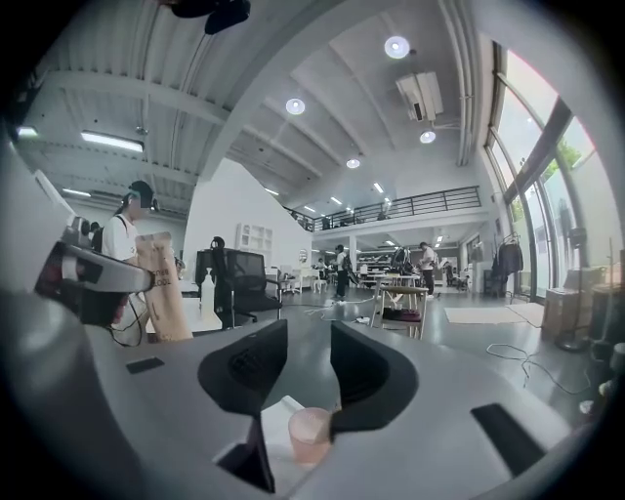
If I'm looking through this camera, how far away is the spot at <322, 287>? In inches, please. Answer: 221.4 inches
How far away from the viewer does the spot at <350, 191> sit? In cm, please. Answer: 735.5 centimetres
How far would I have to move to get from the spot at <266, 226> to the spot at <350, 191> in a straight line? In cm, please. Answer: 513.6 centimetres
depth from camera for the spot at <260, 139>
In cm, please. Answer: 525.3 centimetres
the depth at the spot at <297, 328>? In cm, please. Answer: 190.3 centimetres
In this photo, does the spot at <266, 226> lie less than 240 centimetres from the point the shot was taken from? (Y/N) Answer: N
